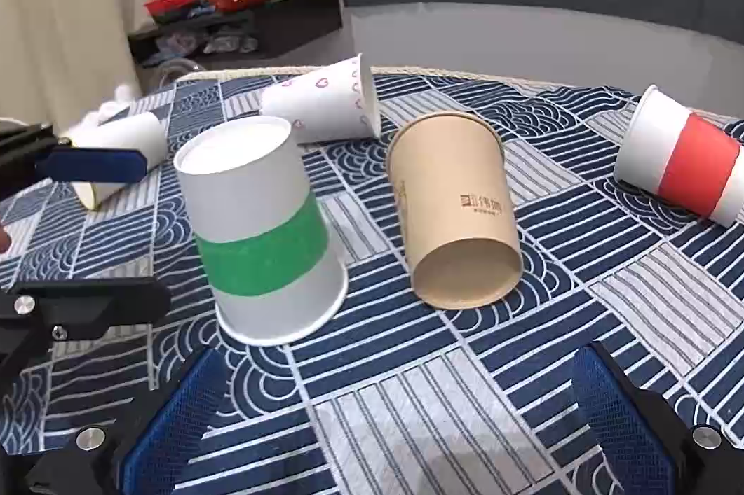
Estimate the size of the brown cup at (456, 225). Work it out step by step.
Real size: about 10.2 cm
Opposite edges: (437, 112), (470, 307)
Size in the image = sqrt((470 - 437)^2 + (307 - 112)^2) = 198 px
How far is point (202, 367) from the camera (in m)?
0.098
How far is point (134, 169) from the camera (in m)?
0.192
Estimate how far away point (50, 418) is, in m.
0.157
